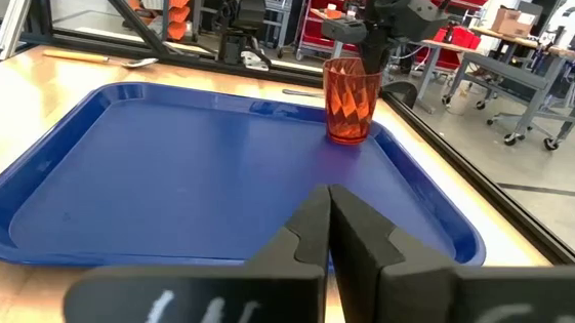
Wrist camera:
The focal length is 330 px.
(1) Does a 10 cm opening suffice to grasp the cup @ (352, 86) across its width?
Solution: Yes
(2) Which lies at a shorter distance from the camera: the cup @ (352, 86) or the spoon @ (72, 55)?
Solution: The cup
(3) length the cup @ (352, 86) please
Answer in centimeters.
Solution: ~13.1 cm
